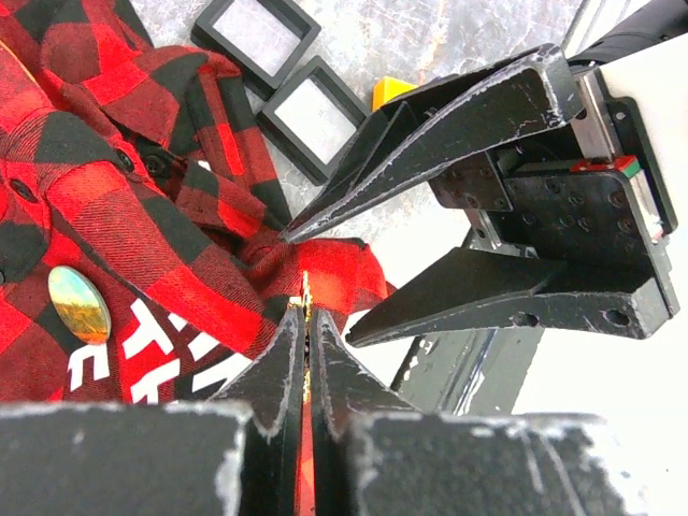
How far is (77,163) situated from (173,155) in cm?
9.2

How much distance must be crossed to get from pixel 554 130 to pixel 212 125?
0.215 m

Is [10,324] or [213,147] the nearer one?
[10,324]

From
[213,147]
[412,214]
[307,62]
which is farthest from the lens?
[412,214]

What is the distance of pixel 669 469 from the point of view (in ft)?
1.673

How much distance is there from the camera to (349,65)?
1.244ft

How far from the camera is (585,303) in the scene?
170mm

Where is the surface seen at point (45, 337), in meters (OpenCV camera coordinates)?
(-0.164, 0.043, 0.243)

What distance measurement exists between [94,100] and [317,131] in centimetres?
16.5

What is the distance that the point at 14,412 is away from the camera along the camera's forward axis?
0.032 meters

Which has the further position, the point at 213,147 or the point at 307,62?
the point at 307,62

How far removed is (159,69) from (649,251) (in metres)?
0.263

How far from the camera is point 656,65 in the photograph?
0.443 ft

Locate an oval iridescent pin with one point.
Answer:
[79,304]

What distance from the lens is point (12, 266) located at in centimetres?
23.6

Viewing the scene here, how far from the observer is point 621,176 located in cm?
14.7

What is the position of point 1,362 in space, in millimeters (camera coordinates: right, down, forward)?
(-182, 56, 234)

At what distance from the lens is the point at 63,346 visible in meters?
0.247
